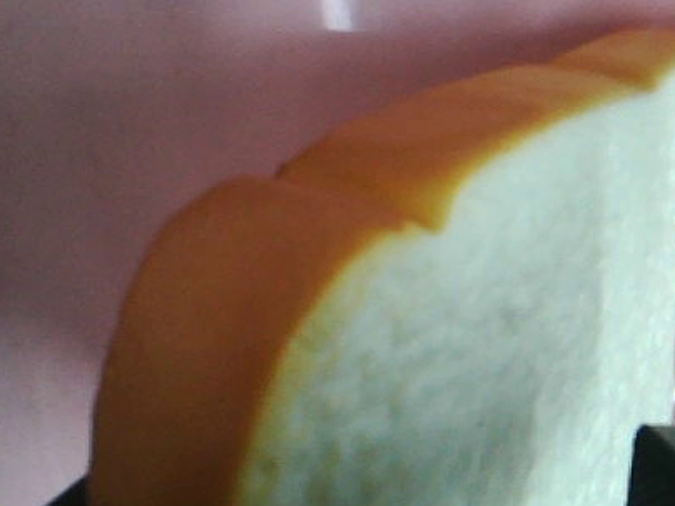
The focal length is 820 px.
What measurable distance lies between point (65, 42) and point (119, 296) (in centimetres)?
4.0

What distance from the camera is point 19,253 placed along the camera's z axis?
0.13m

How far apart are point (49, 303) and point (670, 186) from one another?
10.3cm

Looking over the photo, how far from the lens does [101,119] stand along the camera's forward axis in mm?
126

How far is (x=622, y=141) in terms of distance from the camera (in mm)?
118

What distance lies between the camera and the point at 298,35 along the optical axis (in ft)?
0.44

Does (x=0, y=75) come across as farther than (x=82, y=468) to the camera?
No

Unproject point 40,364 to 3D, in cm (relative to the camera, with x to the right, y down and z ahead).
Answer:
(-4.7, 1.8, 13.5)

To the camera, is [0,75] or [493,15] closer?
[0,75]

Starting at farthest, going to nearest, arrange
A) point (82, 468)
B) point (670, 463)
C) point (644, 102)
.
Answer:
point (82, 468) → point (644, 102) → point (670, 463)

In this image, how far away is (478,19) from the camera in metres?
0.15

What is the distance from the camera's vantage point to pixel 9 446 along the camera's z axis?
137 millimetres

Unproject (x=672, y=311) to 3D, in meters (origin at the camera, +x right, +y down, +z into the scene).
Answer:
(0.065, 0.011, 0.155)

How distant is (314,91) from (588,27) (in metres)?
0.06

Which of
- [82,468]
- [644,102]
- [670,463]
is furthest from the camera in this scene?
[82,468]

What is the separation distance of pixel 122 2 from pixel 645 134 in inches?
3.12

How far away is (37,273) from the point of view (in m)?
0.13

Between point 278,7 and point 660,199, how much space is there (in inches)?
2.77

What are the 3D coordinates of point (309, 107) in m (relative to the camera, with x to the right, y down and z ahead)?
(-0.005, -0.025, 0.141)

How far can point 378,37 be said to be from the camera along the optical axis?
141 millimetres

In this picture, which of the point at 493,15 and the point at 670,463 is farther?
the point at 493,15

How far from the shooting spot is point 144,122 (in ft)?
0.42
